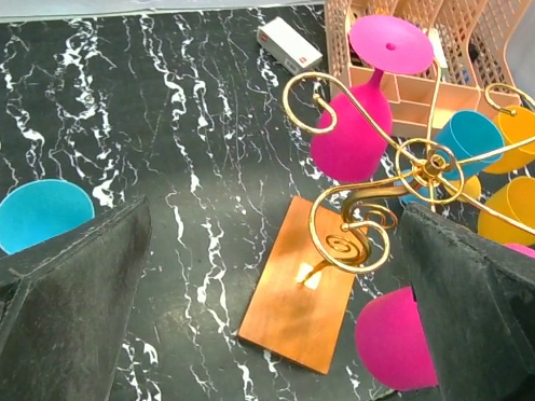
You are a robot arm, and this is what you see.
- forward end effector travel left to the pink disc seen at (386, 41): 0.233 m
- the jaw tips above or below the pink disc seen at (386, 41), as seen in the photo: below
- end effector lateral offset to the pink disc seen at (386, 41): 0.094 m right
